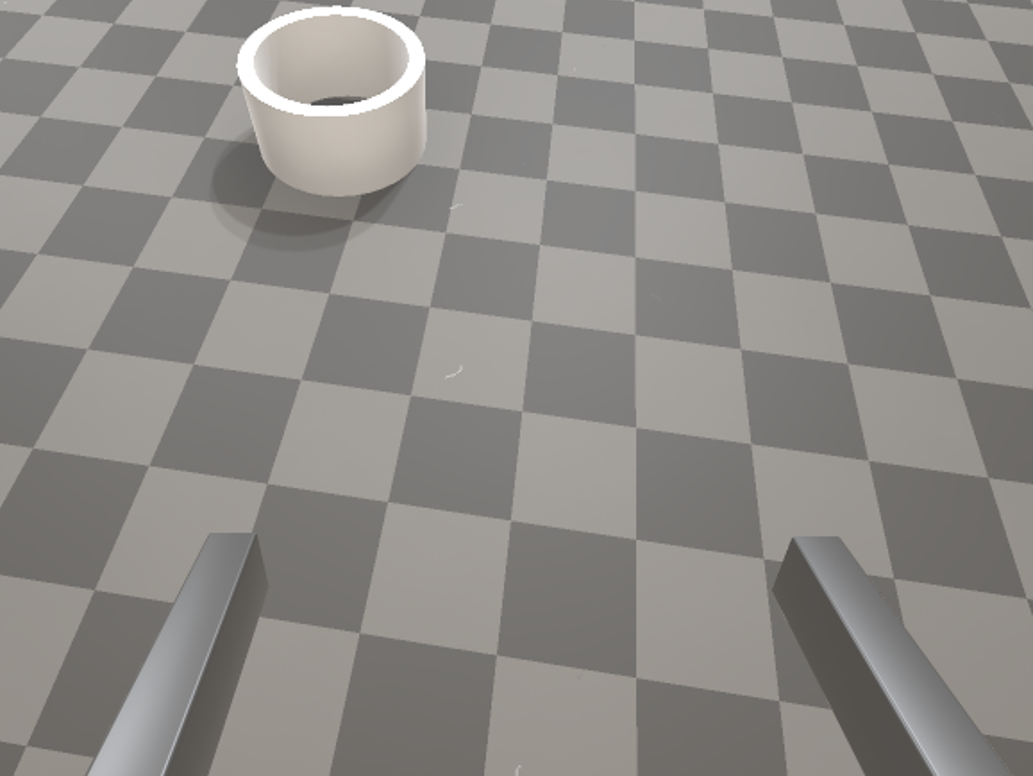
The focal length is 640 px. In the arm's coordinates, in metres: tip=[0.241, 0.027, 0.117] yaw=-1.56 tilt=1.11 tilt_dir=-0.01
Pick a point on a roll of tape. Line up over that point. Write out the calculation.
Roll of tape: pixel (327, 70)
Where the gripper would land if it went straight down: (478, 667)
Gap right in the image ≈ -0.083 m
Gap up in the image ≈ 0.303 m
Image right, in the arm's axes = (cos(yaw), sin(yaw)) = (cos(-1.56), sin(-1.56)) = (0.011, -1.000)
Image up, in the arm's axes = (-sin(yaw), cos(yaw)) = (1.000, 0.011)
Move = gap right · image right + gap up · image up = -0.083 · (0.011, -1.000) + 0.303 · (1.000, 0.011) = (0.302, 0.086) m
Target = tip + move = (0.241, 0.027) + (0.302, 0.086) = (0.543, 0.113) m
Length of the move = √(0.302² + 0.086²) = 0.314 m
Lined up before the move (within 0.02 m)? 0.314 ≥ 0.02, so no
